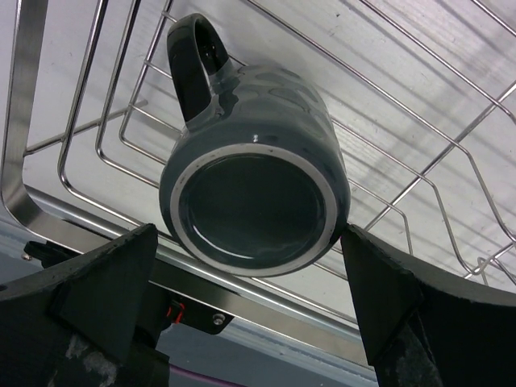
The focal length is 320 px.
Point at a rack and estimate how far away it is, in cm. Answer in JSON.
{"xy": [20, 197], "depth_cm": 14.9}
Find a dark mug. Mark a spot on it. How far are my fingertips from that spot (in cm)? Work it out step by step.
Where the fingertips would meet: at (245, 247), depth ≈ 14.8 cm
Dark mug: at (255, 187), depth ≈ 12.5 cm
Forward = object depth − fingertip depth = 12.5 − 14.8 = -2.3 cm
Right of the fingertips ≈ 0.5 cm
Down from the fingertips ≈ -2.8 cm
Total distance = √(forward² + right² + down²) = √((-2.3)² + 0.5² + (-2.8)²) = 3.7 cm
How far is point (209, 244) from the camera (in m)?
0.141
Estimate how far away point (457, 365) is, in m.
0.065
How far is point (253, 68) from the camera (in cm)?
18.5
